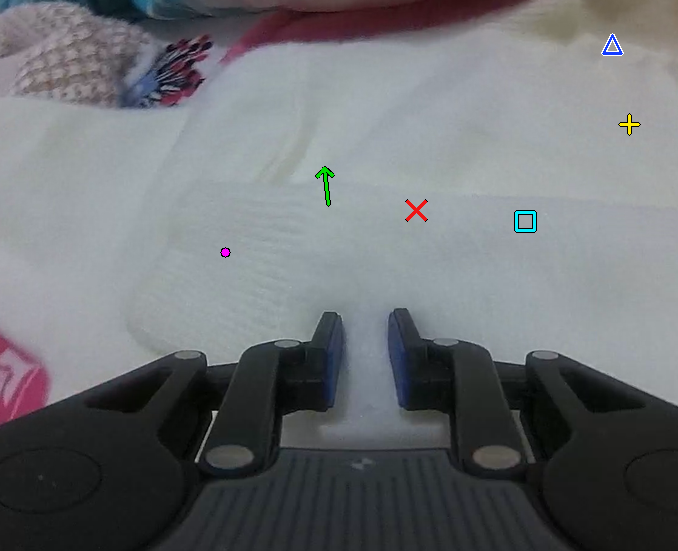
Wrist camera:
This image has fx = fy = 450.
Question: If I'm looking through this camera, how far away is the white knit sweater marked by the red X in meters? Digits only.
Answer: 0.132

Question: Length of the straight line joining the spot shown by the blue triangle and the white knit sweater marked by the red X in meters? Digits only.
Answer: 0.119

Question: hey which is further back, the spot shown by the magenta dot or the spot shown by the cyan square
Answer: spot shown by the magenta dot

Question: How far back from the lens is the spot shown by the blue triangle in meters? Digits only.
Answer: 0.146

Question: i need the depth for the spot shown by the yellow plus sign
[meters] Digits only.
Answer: 0.126

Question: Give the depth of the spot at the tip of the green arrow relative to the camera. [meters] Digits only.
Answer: 0.151

